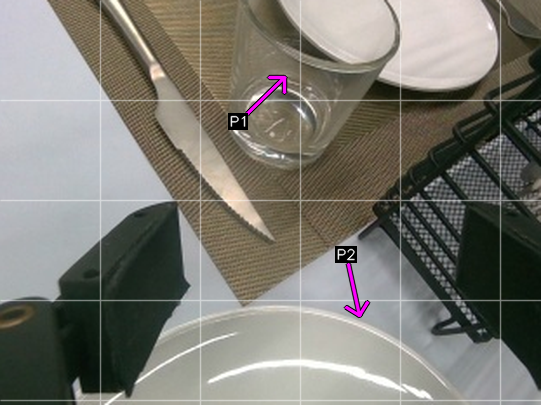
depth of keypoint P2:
0.191 metres.
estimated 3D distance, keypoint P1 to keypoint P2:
0.122 metres.
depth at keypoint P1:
0.159 metres.
